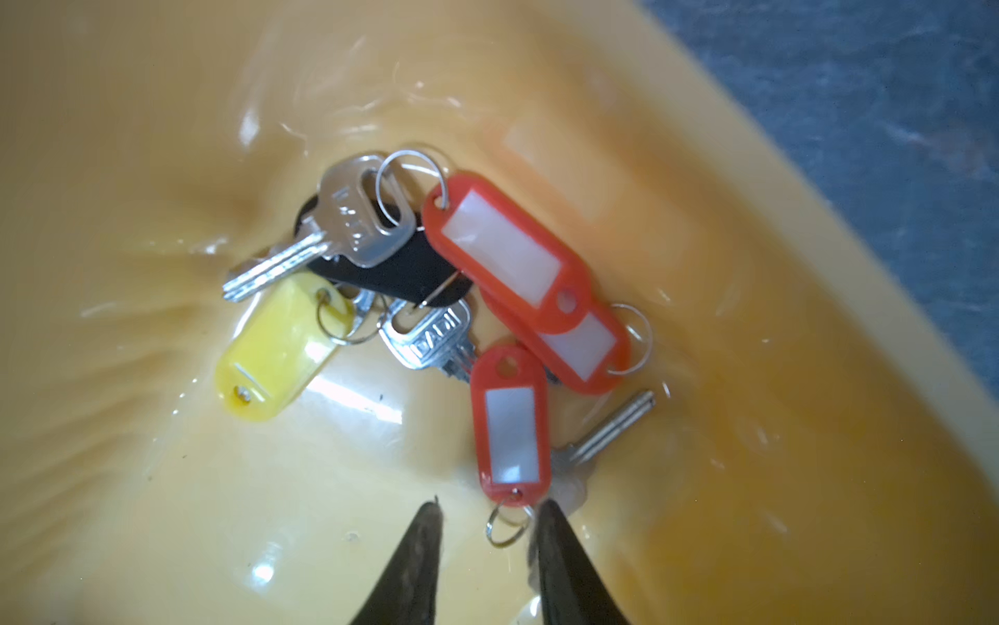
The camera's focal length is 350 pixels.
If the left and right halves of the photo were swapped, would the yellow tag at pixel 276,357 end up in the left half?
no
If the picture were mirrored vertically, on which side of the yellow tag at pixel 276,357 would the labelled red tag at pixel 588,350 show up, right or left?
right
